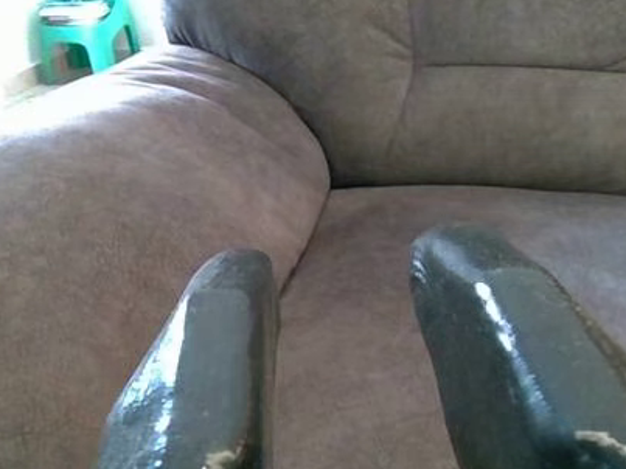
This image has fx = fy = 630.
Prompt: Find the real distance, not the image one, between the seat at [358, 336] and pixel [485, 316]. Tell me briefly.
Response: Straight line: 35.9cm.

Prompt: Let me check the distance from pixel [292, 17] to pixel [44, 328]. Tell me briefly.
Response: Estimated: 48.2cm.

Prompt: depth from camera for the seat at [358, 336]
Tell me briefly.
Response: 42.4cm or so.

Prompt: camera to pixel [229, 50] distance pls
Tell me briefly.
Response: I'd estimate 69.4cm.

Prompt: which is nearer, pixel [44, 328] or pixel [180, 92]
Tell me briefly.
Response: Pixel [44, 328], it seems.

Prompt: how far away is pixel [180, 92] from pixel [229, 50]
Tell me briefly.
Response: My estimate is 13.6cm.

